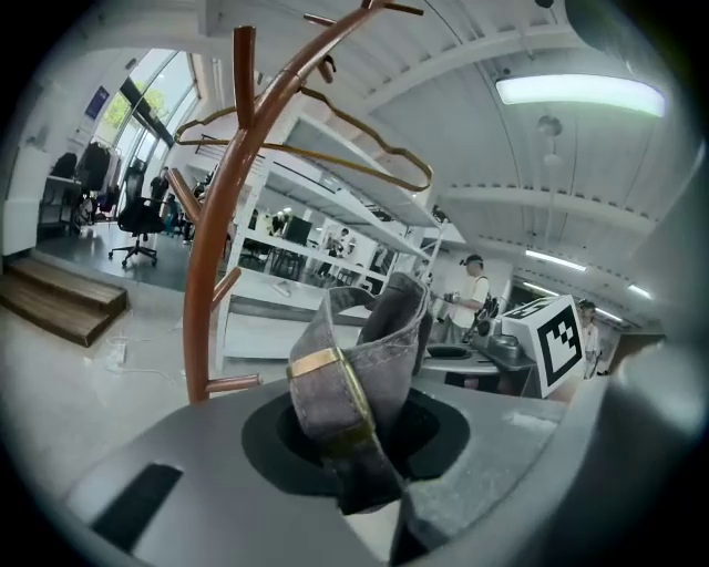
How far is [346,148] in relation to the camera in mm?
1032

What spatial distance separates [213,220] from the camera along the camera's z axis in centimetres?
13.0

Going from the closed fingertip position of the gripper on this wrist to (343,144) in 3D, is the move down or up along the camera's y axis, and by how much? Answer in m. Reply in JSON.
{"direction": "up", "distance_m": 1.050}

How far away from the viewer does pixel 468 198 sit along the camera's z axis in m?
2.24

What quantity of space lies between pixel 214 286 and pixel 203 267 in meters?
0.03

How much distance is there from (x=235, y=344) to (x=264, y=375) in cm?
33.2

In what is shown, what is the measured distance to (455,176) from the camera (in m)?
2.14

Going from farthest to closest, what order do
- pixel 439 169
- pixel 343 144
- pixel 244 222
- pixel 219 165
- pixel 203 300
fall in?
pixel 439 169 > pixel 343 144 > pixel 244 222 > pixel 203 300 > pixel 219 165

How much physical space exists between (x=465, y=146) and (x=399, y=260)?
180.4 cm

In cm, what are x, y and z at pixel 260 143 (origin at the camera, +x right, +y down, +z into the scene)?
(-10.2, -15.3, 13.5)

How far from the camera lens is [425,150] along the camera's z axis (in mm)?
1862

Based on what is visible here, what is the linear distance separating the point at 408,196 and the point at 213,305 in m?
1.70

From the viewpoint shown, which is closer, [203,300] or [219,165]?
[219,165]

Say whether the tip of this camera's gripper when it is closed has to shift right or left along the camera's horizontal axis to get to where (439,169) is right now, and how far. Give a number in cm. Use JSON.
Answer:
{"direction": "right", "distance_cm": 131.9}

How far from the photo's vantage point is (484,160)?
1.54m

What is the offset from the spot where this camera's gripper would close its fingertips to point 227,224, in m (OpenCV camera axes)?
(-0.143, -0.117, 0.037)

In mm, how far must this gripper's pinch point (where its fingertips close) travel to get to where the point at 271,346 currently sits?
1433

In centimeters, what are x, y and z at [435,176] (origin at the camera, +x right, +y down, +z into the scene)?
(131.3, -174.6, 227.8)

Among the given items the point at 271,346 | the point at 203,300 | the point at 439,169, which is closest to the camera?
the point at 203,300

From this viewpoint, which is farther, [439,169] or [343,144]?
[439,169]

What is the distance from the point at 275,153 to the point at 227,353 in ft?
4.47

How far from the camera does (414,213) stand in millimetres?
1782

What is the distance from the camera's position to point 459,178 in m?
2.16

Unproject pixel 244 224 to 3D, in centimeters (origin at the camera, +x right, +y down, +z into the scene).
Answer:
(-63.0, -34.3, 82.3)

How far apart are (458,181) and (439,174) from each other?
0.33m

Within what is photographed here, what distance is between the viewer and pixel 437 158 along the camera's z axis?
1.96 metres

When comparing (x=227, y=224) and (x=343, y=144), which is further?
(x=343, y=144)
